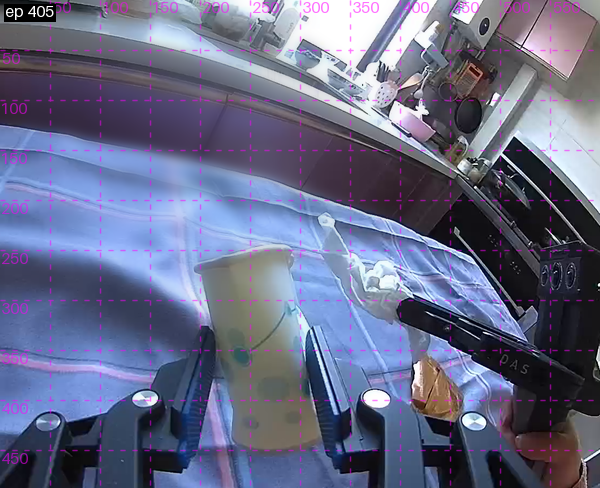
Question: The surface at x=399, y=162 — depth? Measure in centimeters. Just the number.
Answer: 111.8

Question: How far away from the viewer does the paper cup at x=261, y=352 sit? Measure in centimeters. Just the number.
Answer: 10.6

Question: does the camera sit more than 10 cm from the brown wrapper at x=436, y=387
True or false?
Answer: true

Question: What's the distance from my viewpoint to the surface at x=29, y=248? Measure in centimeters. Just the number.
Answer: 15.5

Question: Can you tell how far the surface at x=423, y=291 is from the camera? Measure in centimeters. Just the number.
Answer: 43.9

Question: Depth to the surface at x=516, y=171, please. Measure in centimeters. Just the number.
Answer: 158.0

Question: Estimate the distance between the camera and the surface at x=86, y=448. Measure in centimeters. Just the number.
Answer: 5.5

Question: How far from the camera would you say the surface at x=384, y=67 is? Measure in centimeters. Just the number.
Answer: 144.1

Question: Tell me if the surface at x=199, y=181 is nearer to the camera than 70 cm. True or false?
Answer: true

